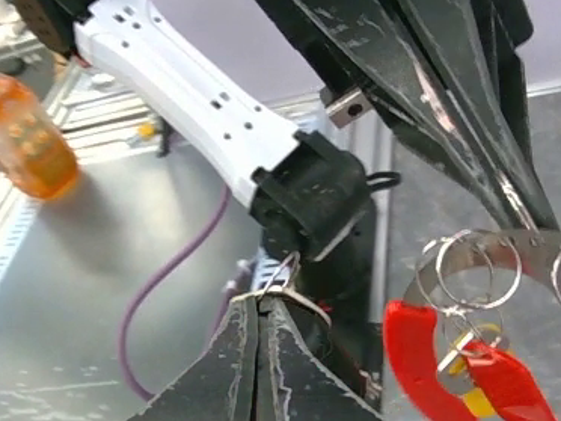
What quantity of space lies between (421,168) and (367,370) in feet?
0.784

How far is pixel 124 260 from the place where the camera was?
71.2 centimetres

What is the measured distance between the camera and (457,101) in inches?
7.37

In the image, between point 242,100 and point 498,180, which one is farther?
point 242,100

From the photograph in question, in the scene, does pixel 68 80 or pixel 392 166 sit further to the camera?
pixel 68 80

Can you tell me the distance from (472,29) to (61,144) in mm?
731

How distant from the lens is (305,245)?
48.7 cm

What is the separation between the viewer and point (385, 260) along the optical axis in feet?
1.945

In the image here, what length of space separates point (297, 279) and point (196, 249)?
0.551 ft

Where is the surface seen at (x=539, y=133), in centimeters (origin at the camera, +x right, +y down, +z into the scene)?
(25.1, -7.4, 64.1)

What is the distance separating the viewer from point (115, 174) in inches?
33.37

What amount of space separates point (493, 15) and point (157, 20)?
357 millimetres

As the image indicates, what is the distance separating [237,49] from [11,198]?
1.234ft

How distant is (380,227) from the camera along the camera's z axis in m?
0.624

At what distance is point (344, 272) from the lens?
54.9 cm

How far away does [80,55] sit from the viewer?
53.6cm

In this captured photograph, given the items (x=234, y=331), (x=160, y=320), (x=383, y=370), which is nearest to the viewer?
(x=234, y=331)

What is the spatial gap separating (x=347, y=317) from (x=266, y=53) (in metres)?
0.389

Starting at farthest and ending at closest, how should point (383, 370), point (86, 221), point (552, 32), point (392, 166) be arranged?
point (86, 221)
point (552, 32)
point (392, 166)
point (383, 370)

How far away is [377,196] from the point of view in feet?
2.151

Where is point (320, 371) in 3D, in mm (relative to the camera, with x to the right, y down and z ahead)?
(6, 25, 99)

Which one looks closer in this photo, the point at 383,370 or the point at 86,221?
the point at 383,370

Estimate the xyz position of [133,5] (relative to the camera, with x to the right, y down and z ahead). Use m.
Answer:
(-0.116, -0.161, 0.516)
